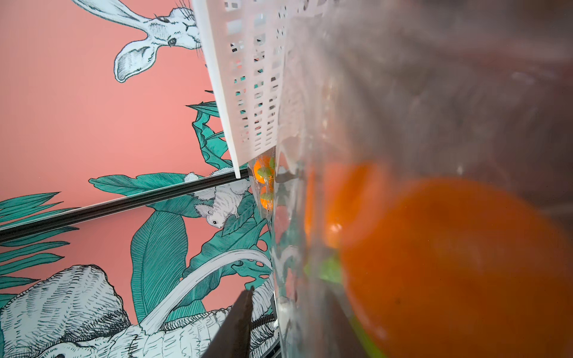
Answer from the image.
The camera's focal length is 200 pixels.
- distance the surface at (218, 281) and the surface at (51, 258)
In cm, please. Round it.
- approximately 57 cm
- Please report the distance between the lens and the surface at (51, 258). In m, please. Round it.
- approximately 0.68 m
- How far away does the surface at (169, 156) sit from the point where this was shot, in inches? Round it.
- approximately 25 in
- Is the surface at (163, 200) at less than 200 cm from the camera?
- yes
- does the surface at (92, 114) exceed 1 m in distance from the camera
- no
